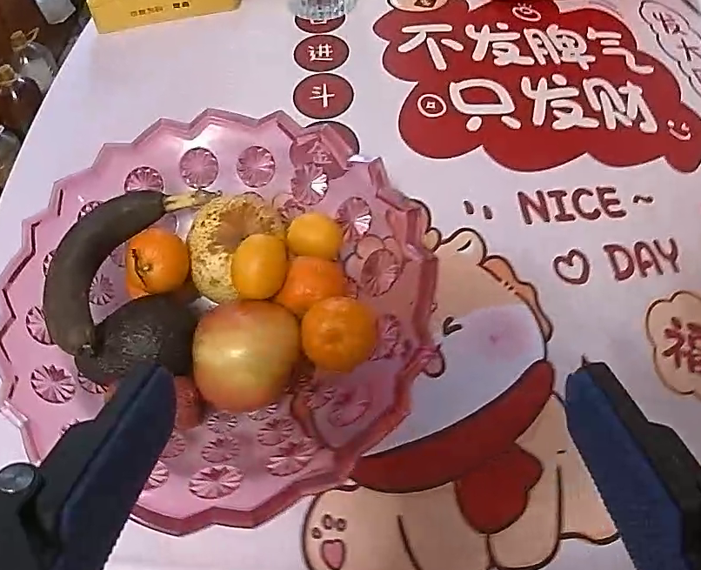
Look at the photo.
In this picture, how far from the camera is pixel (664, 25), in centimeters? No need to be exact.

54 centimeters

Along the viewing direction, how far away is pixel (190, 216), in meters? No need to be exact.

0.35 meters

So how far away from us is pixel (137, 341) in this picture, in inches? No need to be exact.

12 inches

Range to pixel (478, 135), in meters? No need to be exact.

0.44 meters

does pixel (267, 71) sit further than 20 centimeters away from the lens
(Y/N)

Y

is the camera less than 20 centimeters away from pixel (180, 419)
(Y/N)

N

